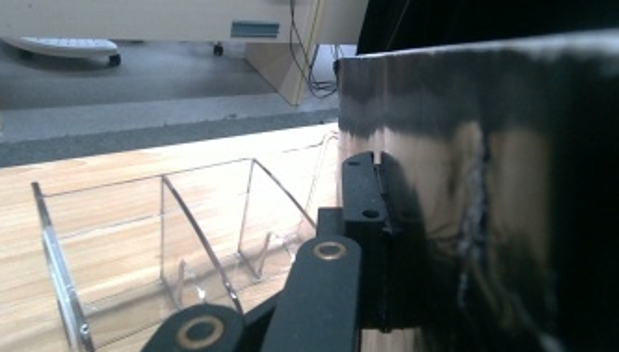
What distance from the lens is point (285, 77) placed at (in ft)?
6.714

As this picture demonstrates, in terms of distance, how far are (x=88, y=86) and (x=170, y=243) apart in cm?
169.9

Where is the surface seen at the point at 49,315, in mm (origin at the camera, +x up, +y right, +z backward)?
(-113, -210, -348)

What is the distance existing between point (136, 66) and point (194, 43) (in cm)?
48.3

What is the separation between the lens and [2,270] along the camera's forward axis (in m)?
0.371

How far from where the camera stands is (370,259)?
3.45 inches

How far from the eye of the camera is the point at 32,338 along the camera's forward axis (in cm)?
33.3

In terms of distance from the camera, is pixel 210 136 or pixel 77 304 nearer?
pixel 77 304

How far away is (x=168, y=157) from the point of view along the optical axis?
0.546 m

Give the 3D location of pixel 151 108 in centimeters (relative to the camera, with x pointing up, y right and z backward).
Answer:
(28.3, -65.9, -174.4)

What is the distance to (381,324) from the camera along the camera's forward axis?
0.091 m

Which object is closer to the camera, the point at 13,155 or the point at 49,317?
the point at 49,317

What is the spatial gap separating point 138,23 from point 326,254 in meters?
1.604

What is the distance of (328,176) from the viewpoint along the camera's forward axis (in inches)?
16.29

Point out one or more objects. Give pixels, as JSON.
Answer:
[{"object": "magazine", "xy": [551, 220]}]

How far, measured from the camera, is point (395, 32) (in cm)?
163.5

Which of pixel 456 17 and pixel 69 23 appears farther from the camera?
pixel 456 17

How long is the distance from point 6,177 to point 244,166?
0.279 meters
